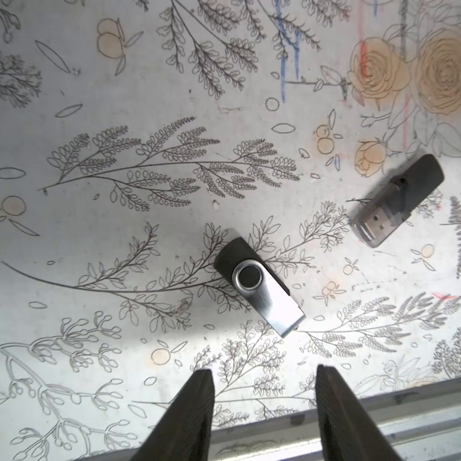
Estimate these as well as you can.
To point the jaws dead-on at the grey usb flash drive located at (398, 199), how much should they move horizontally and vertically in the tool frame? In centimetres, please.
Right: 7 cm and up: 4 cm
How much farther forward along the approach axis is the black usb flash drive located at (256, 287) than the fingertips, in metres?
Roughly 0.04 m
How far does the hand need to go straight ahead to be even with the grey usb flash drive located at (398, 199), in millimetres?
Roughly 64 mm
